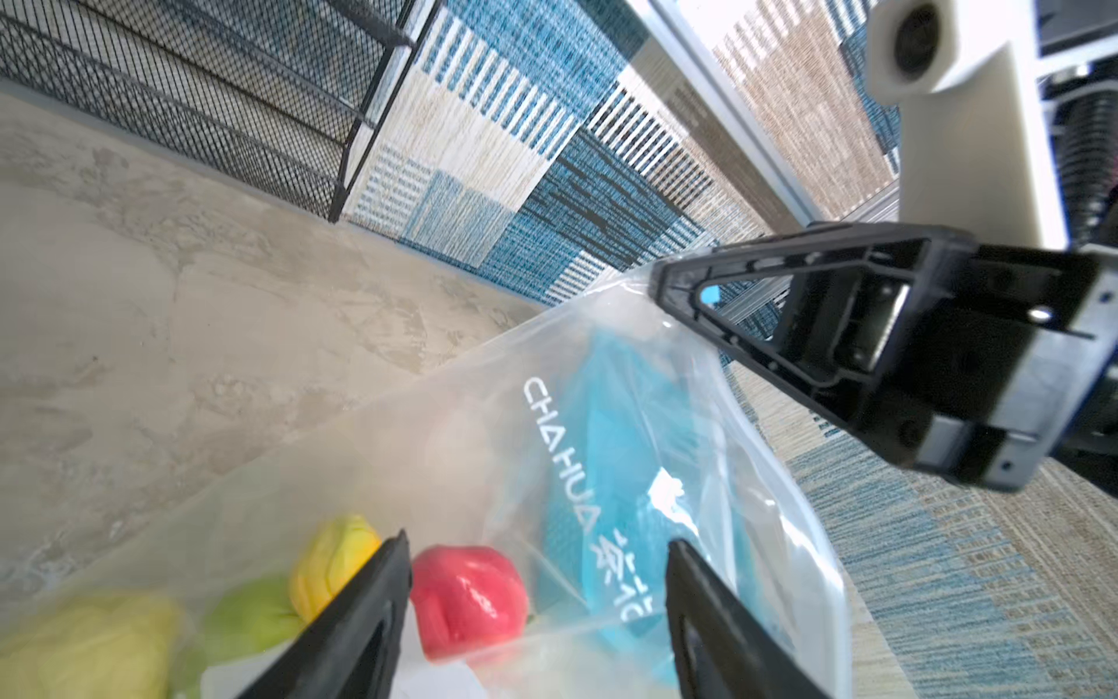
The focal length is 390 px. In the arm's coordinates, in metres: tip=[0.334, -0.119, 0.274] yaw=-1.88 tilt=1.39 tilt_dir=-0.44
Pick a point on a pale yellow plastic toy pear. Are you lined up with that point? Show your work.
Pale yellow plastic toy pear: pixel (95, 646)
Spot straight below the gripper: below the image
Gap right in the image ~ -0.092 m
Gap up in the image ~ 0.019 m
Image right, in the arm's axes = (cos(yaw), sin(yaw)) = (cos(-1.88), sin(-1.88)) = (-0.304, -0.953)
Image up, in the arm's axes = (-sin(yaw), cos(yaw)) = (0.953, -0.304)
Move = gap right * image right + gap up * image up = -0.092 * (-0.304, -0.953) + 0.019 * (0.953, -0.304) = (0.046, 0.082) m
Goal = tip + move = (0.334, -0.119) + (0.046, 0.082) = (0.380, -0.037) m
Distance to move = sqrt(0.046**2 + 0.082**2) = 0.094 m
Lined up (within 0.02 m)? 0.094 >= 0.02, so no
